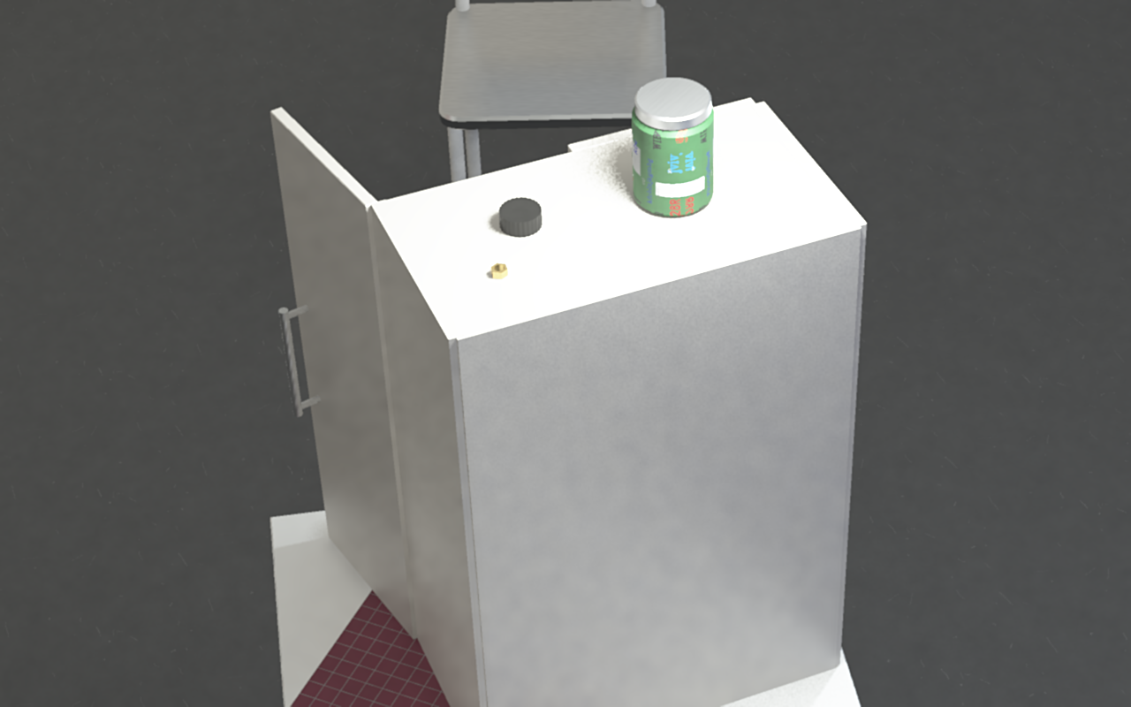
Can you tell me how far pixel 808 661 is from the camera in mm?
2808

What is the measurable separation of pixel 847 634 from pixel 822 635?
1313 millimetres

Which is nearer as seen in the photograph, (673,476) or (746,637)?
(673,476)

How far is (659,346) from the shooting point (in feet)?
7.886

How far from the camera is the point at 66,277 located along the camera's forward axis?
4.926 metres

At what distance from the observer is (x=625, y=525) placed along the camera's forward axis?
2.544m

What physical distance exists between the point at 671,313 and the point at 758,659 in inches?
22.44

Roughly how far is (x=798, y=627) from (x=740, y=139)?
1.972 feet

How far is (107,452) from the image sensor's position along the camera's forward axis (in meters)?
4.506

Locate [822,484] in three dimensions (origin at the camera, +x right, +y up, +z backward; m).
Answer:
(0.285, -0.146, -2.626)

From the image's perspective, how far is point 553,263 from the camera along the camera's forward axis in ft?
7.815

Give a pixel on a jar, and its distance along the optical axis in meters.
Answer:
(672, 147), 2.372 meters

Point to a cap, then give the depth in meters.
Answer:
(520,216), 2.412 meters

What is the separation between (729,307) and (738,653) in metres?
0.523

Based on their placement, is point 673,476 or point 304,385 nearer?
point 673,476

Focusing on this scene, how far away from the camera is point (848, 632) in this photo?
160.78 inches

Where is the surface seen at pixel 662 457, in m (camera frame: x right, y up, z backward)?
(0.103, -0.110, -2.503)

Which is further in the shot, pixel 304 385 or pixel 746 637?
pixel 304 385

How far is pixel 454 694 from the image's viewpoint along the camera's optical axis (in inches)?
108.78
